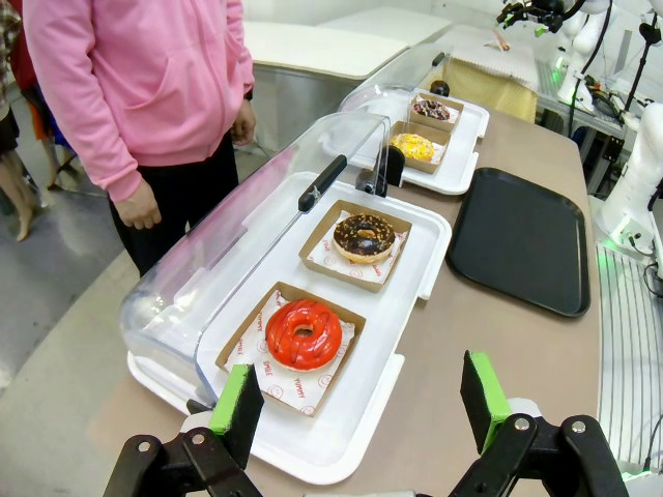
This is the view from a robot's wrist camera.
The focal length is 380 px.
Is the black tray located at (519, 242) down or up from the donut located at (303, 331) as it appears in the image? up
To bring the black tray located at (519, 242) to the donut, should the robot move it toward the left or the right side of the image? left
Would the donut be narrow enough for fingers opened to 20 centimeters? Yes or no? yes
